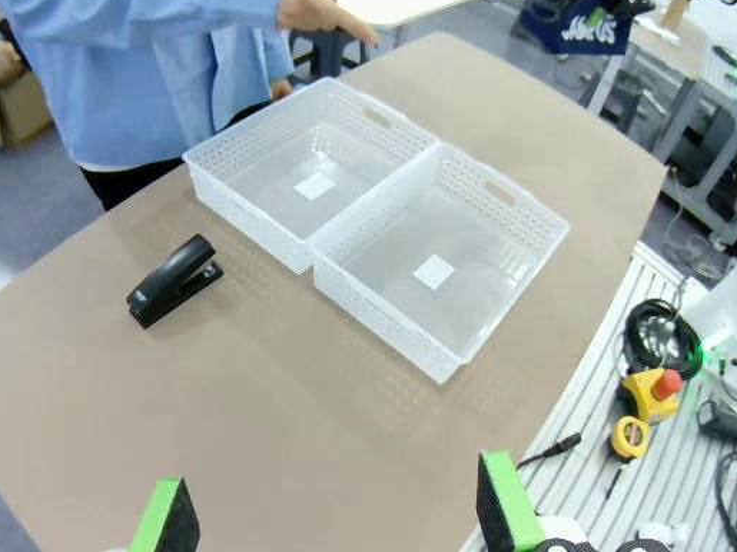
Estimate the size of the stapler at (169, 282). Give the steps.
Actual size ≈ 11.7 cm
Endpoints: (128, 312), (213, 251)
Apparent size = √((213 - 128)² + (312 - 251)²) = 105 px
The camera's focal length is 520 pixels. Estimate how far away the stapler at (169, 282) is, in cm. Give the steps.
Depth = focal length · actual size / apparent size = 520 · 11.7 / 105 = 57.9 cm
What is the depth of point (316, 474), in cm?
50.5
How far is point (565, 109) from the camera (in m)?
0.905
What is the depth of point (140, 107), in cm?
66.7
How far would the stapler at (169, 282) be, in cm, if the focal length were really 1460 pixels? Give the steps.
Depth = focal length · actual size / apparent size = 1460 · 11.7 / 105 = 162.7 cm
